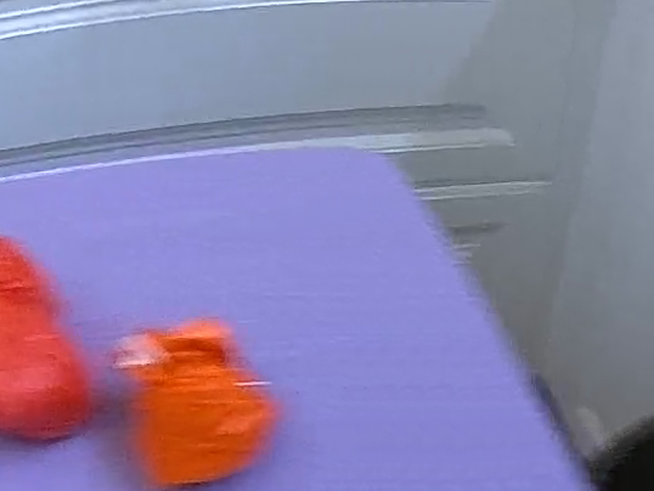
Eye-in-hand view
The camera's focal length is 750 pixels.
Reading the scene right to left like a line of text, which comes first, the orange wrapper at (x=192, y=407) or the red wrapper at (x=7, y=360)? The orange wrapper
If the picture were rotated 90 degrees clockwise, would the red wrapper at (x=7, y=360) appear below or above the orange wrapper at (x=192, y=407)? Above
